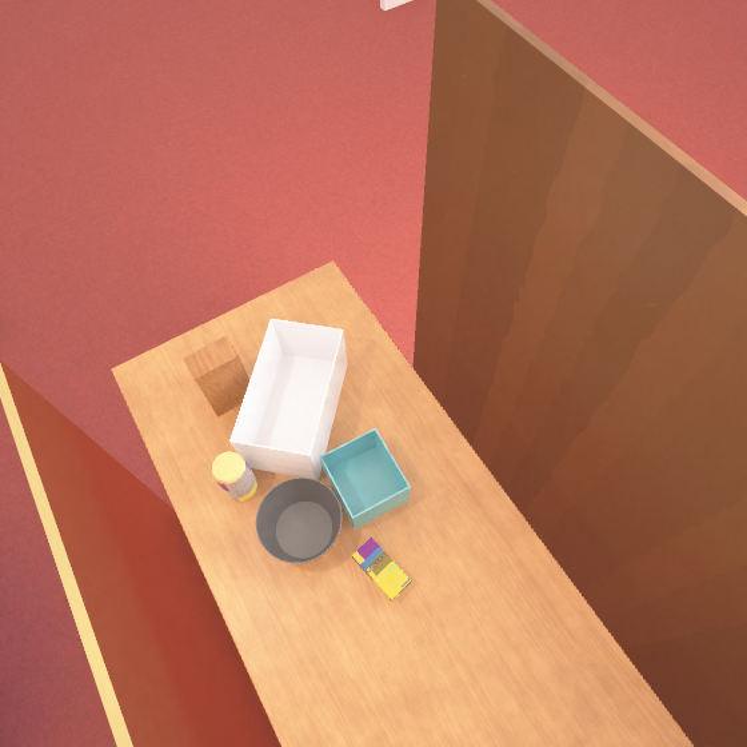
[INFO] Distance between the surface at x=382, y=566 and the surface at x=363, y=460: 22.2 centimeters
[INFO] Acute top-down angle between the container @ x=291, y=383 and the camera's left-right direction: 79 degrees
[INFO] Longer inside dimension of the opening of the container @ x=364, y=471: 13.3 centimeters
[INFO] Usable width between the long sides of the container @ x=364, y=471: 11.8 centimeters
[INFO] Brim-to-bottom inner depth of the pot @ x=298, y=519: 7.5 centimeters
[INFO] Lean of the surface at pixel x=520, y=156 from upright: 0 degrees
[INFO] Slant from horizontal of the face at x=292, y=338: 90 degrees
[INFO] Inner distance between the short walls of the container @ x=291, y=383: 27.6 centimeters
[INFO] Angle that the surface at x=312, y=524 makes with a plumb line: 90 degrees
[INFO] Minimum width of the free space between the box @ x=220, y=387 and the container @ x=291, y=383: 2.6 centimeters
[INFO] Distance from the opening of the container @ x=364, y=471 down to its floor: 7.9 centimeters
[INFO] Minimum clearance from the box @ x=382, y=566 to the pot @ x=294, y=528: 4.2 centimeters
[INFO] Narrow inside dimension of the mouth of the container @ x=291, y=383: 15.1 centimeters
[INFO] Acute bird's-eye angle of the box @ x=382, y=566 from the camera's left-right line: 47 degrees
